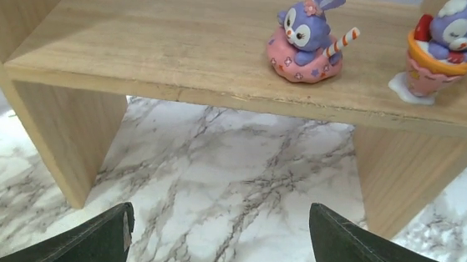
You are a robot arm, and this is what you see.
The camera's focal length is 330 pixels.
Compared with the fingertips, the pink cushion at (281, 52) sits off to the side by 4.1 cm to the right.
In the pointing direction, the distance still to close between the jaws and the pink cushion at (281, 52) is 14.4 cm.
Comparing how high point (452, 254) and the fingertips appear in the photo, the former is lower.
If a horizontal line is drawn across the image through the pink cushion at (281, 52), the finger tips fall below it.
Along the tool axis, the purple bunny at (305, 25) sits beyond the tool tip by 13.8 cm.
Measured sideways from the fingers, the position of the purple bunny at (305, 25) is 5.5 cm to the right.
